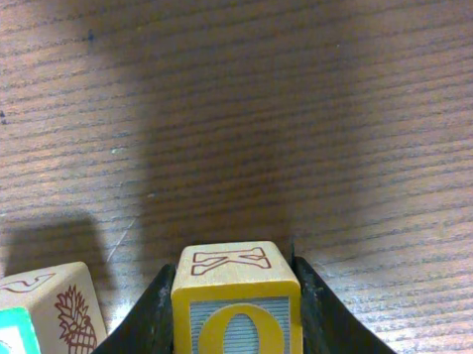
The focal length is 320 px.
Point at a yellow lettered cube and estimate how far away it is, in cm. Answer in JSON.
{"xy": [236, 293], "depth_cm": 7.4}
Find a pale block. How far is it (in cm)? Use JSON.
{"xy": [34, 314], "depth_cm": 7.8}
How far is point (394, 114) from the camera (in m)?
0.097
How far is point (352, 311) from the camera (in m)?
0.103
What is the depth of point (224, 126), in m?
0.099
